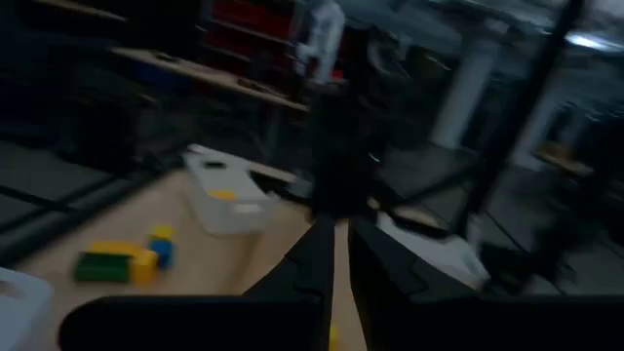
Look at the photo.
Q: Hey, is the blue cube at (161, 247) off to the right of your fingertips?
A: No.
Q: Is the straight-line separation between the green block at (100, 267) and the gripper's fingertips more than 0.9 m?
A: No.
